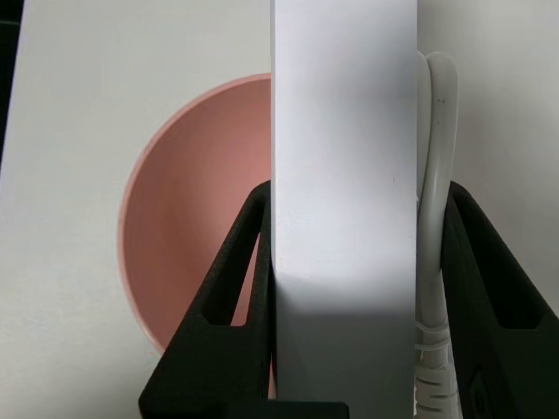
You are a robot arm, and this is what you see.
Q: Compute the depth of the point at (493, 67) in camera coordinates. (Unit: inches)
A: That's 11.0 in.
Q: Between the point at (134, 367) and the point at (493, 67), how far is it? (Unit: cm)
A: Just about 29.9 cm.
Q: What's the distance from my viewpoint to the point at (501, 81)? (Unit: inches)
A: I'd estimate 10.9 in.
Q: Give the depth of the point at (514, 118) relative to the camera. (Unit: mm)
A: The camera is 274 mm from the point at (514, 118).
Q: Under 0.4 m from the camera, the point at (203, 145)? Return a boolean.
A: true
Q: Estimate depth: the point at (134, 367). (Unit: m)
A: Depth: 0.262 m.
